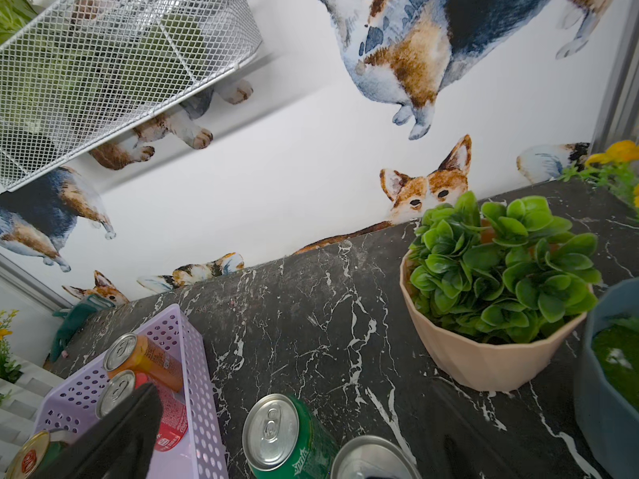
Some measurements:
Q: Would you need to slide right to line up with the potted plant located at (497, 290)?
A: yep
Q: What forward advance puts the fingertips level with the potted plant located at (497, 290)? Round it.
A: approx. 11 centimeters
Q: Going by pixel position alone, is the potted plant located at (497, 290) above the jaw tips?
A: yep
